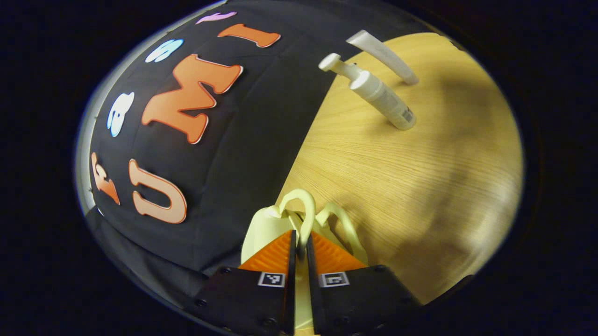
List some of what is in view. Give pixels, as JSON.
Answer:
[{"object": "pale yellow suitcase", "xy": [266, 228]}]

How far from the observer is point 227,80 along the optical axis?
45.7cm

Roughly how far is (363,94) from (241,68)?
580 millimetres

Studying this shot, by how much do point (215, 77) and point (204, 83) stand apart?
5.1 centimetres

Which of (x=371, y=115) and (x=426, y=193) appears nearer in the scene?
(x=426, y=193)

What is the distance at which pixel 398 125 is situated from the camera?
22.1cm

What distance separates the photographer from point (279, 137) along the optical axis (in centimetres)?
62.7

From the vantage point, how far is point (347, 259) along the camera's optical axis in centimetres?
8.6

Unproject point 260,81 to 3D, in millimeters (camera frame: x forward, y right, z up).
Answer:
(542, -170, 449)

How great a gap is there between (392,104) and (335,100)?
41.6cm

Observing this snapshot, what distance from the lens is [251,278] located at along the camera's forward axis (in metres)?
0.058

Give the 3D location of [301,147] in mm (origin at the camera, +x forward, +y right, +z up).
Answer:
(686, 14, 118)

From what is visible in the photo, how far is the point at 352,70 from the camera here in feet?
0.566

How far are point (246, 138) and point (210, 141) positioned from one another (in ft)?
0.481

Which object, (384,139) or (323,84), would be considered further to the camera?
(323,84)

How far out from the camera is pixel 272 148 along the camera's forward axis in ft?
2.040

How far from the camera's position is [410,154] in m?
0.195

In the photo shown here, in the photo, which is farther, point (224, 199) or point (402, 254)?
point (224, 199)
